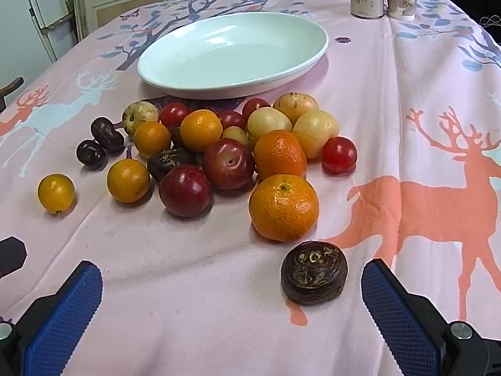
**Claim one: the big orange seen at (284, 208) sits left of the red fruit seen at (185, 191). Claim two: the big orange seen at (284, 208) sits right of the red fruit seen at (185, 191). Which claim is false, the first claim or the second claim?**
the first claim

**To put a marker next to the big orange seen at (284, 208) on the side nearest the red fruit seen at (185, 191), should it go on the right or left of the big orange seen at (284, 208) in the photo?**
left

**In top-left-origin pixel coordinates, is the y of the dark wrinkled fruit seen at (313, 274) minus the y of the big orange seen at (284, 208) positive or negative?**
positive

